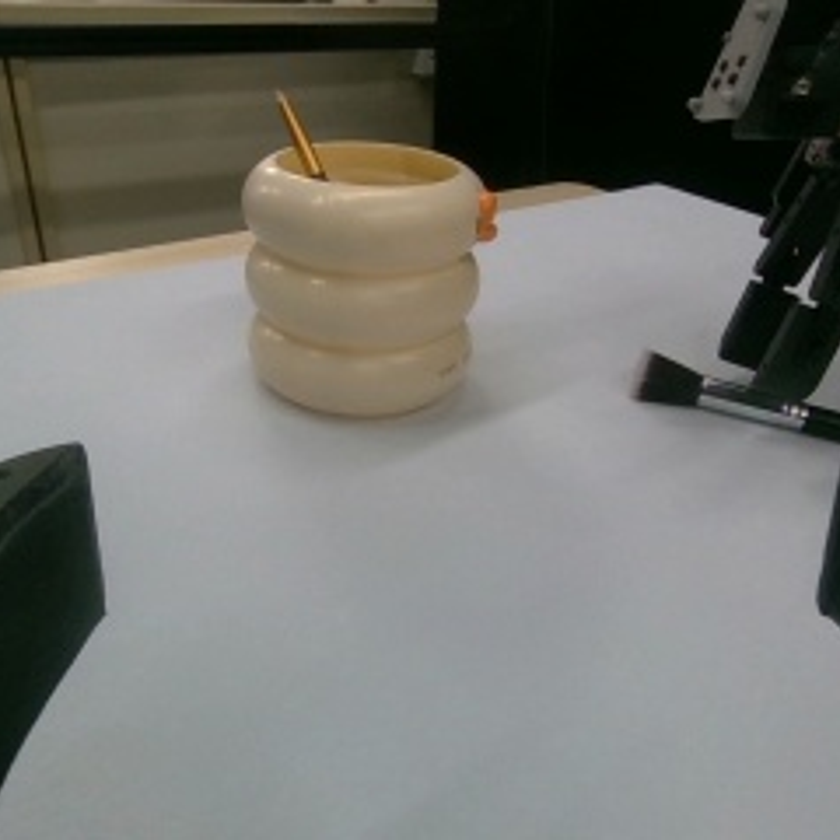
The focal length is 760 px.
1. What's the minimum gripper opening that fits around the holder? Answer in a sentence.
My estimate is 97 millimetres.
2. Tell me how far it is between the holder at (362, 278) and the brush at (803, 418). Answer in a sentence.
It comes to 206 millimetres.
